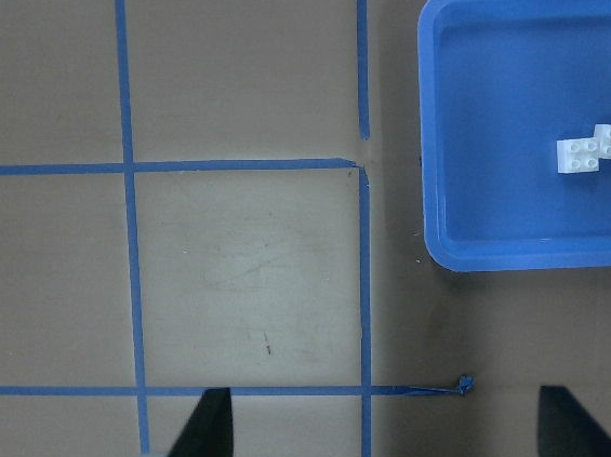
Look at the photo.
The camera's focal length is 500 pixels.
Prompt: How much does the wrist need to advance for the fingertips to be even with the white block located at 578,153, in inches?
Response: Close to 13.0 inches.

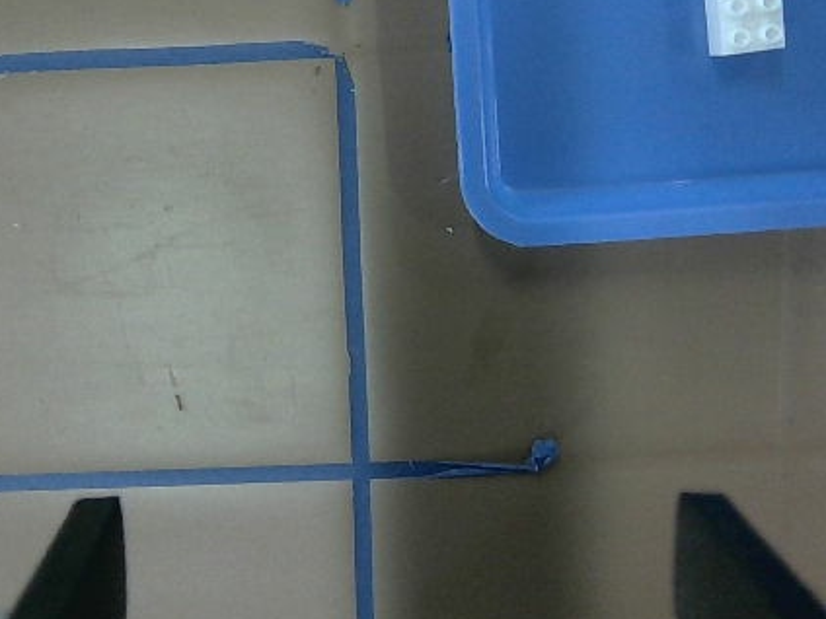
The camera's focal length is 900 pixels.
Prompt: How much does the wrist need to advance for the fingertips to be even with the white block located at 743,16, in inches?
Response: Close to 12.4 inches.

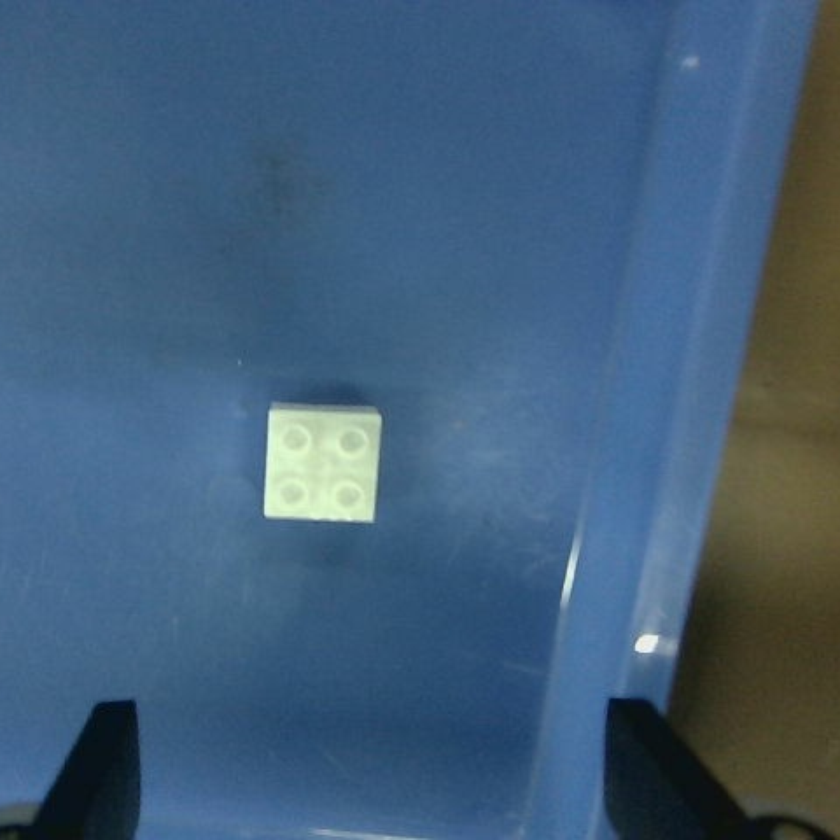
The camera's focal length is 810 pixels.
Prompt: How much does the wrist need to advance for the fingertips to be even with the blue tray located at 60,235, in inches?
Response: Close to 3.8 inches.

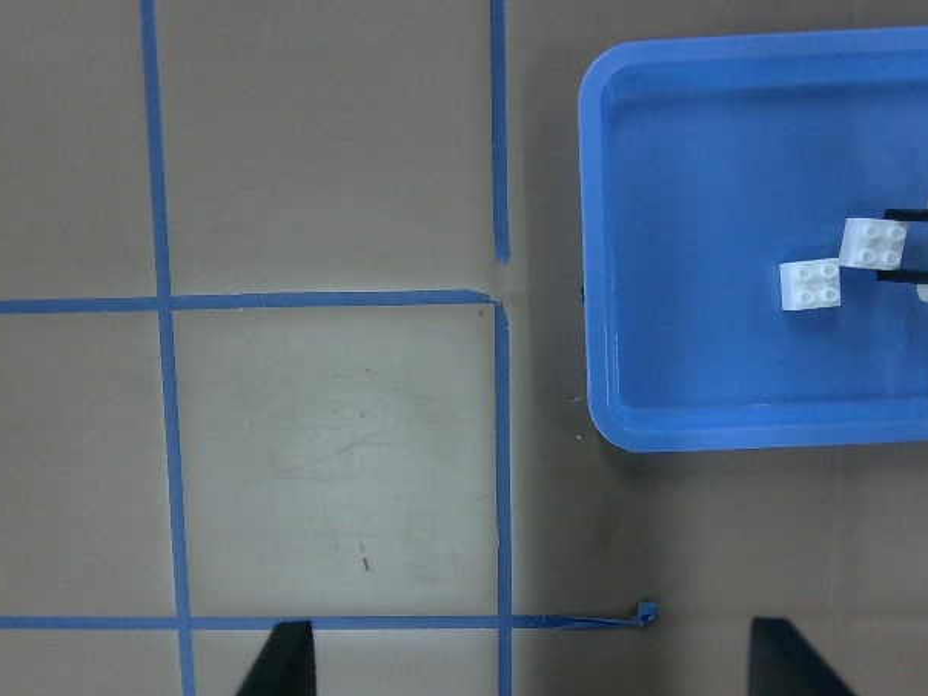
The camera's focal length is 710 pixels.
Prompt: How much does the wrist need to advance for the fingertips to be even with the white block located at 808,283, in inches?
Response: Close to 12.8 inches.

